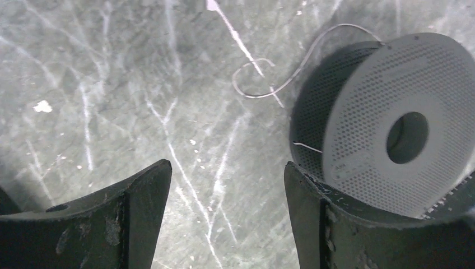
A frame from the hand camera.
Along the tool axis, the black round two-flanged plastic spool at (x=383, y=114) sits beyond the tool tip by 3.1 inches.
